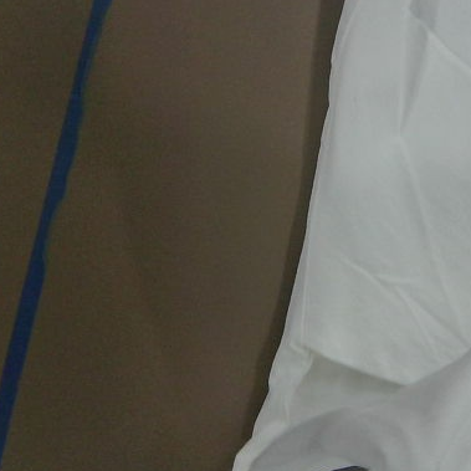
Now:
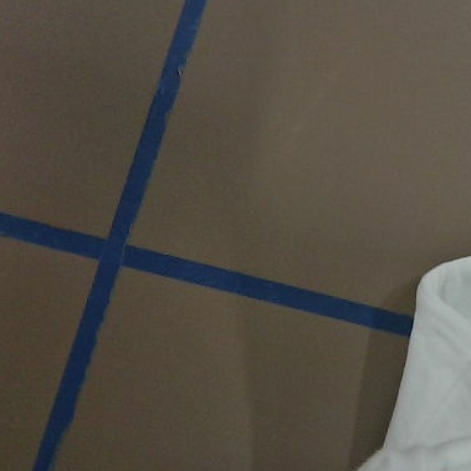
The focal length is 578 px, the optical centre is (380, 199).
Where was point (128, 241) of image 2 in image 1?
out of view
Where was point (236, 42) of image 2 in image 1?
out of view
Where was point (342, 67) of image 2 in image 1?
out of view
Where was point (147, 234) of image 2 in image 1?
out of view
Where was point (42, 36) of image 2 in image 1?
out of view
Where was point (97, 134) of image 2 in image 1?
out of view
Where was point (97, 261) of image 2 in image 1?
out of view
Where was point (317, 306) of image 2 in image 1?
out of view
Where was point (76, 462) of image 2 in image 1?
[117, 28]
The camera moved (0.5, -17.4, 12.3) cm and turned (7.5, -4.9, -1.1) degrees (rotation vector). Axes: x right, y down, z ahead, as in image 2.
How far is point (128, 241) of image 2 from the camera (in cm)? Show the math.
Same point in image 1: out of view, so can't triangulate
Estimated depth ≈ 26.8 cm
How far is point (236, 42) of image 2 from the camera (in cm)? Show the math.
Same point in image 1: out of view, so can't triangulate
Estimated depth ≈ 29.0 cm
